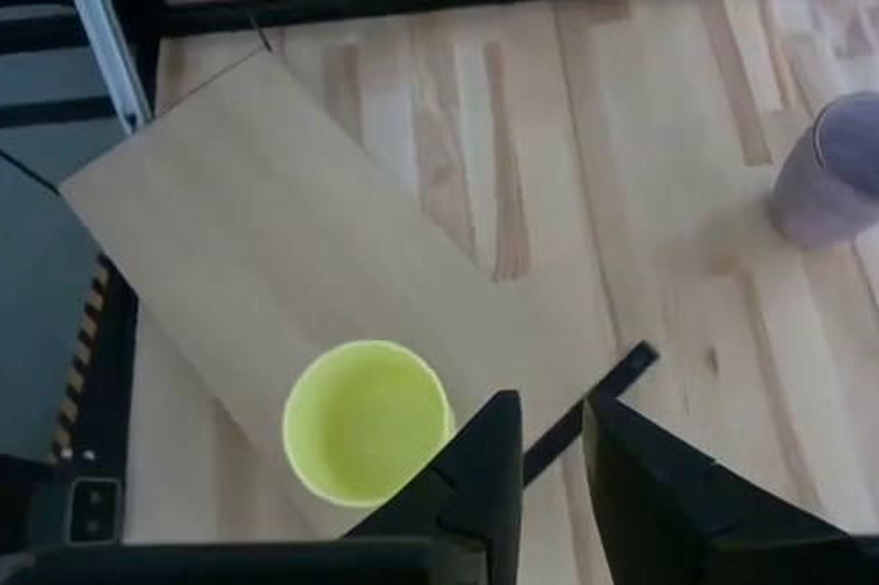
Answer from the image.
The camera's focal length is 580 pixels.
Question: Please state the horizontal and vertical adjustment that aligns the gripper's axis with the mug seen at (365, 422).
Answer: left 106 mm; down 139 mm

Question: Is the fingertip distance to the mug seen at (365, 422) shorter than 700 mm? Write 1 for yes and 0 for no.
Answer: 1

